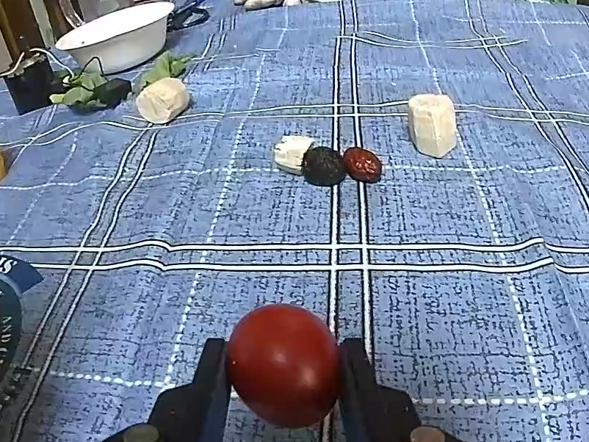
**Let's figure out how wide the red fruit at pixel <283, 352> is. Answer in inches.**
approx. 1.0 in

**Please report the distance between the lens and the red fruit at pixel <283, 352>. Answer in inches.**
approx. 3.8 in

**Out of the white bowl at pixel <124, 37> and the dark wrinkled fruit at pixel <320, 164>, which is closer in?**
the dark wrinkled fruit

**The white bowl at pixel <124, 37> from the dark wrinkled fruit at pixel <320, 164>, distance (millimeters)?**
approx. 288 mm

